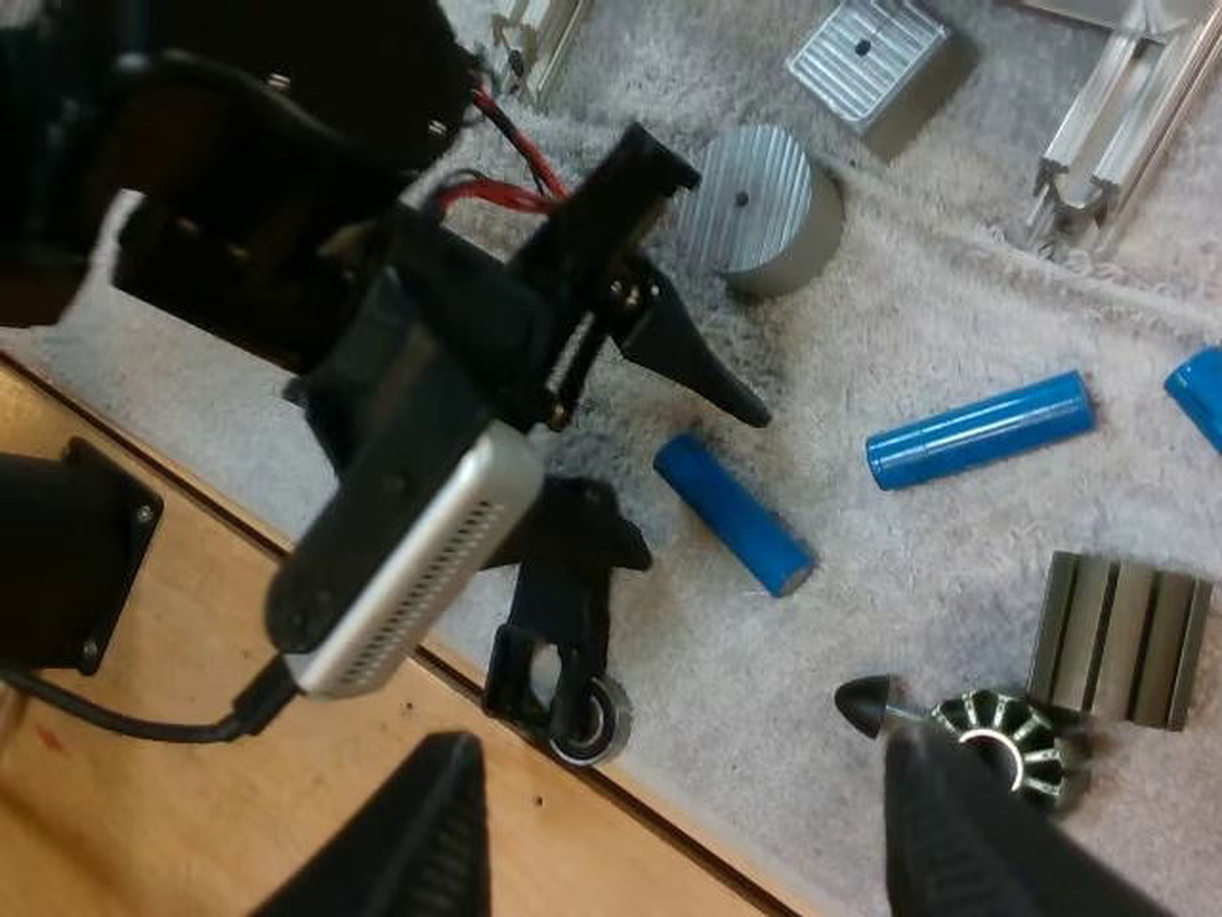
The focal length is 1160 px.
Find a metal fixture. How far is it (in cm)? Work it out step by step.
Position in the image: (1117, 648)
Edge pixels: (1104, 716), (1134, 564)
Apparent size = sqrt((1134 - 1104)**2 + (716 - 564)**2) = 155 px
Physical size ~ 3.9 cm
Depth = focal length * physical size / apparent size = 1160 * 3.9 / 155 = 29.2 cm
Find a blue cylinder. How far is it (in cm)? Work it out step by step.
Position in the image: (749, 530)
Edge pixels: (667, 443), (800, 583)
Apparent size = sqrt((800 - 667)**2 + (583 - 443)**2) = 193 px
Physical size ~ 6.6 cm
Depth = focal length * physical size / apparent size = 1160 * 6.6 / 193 = 39.7 cm
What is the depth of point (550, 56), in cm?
45.5
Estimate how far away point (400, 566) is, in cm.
23.1
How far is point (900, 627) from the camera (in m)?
0.363
